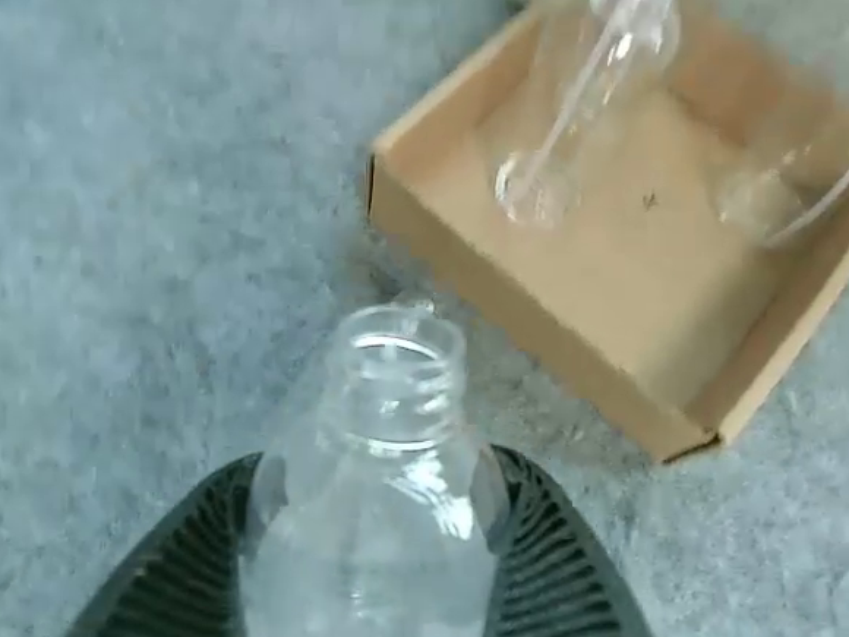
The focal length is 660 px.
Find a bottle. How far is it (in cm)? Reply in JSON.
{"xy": [379, 500], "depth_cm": 11.9}
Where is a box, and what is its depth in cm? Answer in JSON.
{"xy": [669, 321], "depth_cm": 26.3}
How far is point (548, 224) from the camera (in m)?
0.275
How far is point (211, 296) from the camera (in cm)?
25.0
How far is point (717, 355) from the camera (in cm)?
25.9
